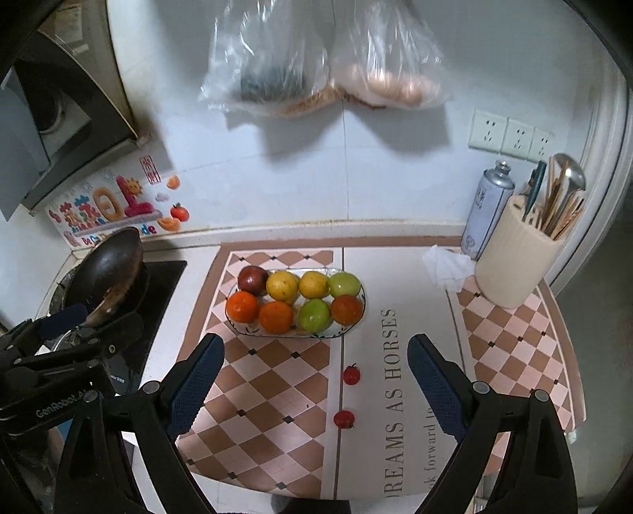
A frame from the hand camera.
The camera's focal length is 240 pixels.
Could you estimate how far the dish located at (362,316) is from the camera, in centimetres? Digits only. 45.2
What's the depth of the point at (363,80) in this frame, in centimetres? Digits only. 26.2
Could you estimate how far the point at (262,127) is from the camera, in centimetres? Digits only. 40.4
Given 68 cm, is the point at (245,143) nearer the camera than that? Yes
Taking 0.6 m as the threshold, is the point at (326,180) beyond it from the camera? No
